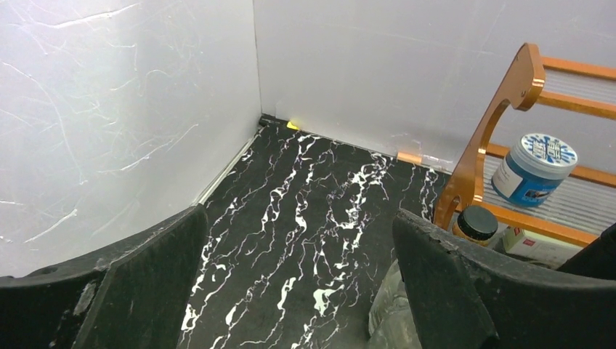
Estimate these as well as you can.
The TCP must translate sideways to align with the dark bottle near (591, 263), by 8.1 inches to the right.
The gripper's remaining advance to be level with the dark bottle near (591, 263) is 0.4 inches.
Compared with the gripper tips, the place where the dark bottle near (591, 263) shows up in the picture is lower.
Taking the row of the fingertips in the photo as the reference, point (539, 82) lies above it.
